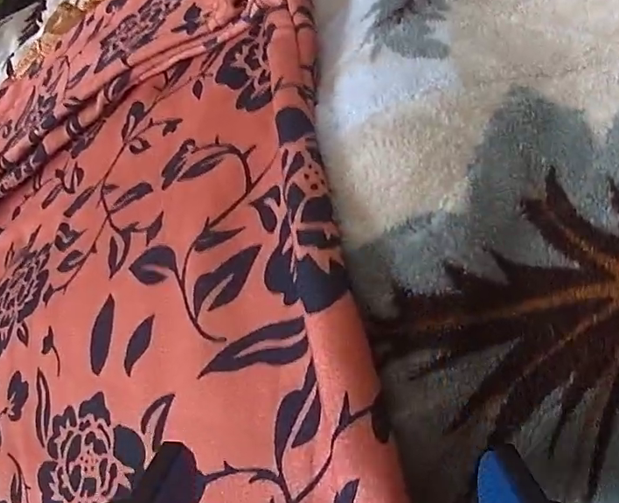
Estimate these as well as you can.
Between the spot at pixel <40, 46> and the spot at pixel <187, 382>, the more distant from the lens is the spot at pixel <40, 46>.
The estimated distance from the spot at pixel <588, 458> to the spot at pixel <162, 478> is 97mm.
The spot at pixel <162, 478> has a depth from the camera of 93mm.
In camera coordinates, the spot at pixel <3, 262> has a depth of 332mm.
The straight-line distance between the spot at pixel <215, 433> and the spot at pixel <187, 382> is 23mm.
